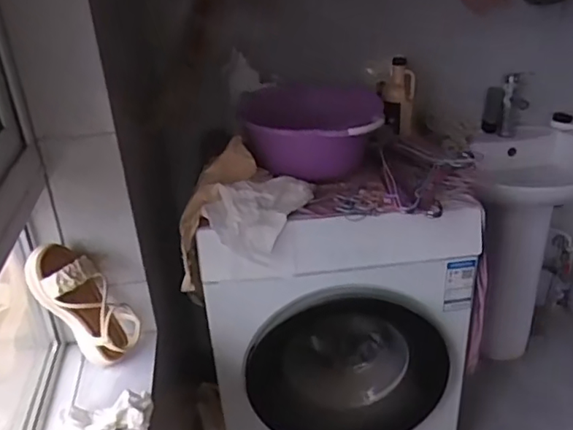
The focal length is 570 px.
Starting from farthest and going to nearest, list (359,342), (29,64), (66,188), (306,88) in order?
(359,342) > (306,88) > (66,188) > (29,64)

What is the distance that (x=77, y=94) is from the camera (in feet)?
2.960

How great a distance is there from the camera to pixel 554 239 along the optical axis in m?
2.087

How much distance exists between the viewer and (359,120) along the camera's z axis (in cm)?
129.6

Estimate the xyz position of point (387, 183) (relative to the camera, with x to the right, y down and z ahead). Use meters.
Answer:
(0.218, -0.068, 1.226)

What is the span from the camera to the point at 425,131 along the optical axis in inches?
62.44

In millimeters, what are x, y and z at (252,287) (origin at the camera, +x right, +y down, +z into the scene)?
(-70, 149, 1176)

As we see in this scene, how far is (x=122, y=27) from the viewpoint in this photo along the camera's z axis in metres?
1.483

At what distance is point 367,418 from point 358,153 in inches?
25.40

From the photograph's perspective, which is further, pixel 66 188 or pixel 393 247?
pixel 393 247

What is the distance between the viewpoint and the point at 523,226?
1.657m

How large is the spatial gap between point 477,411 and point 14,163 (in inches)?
60.39

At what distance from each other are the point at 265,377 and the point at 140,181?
0.906 metres

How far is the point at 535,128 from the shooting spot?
1837 millimetres

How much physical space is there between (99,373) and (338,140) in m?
0.655

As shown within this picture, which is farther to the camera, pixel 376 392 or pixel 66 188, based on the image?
pixel 376 392

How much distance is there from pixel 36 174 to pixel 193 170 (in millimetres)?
990

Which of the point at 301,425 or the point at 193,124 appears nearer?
the point at 301,425

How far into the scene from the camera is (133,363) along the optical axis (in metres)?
1.082

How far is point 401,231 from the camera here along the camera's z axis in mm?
1164

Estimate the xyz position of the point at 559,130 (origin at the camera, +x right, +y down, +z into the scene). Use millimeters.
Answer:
(864, -268, 1782)

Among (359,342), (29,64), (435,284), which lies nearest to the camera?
(29,64)

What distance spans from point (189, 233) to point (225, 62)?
52.5 cm
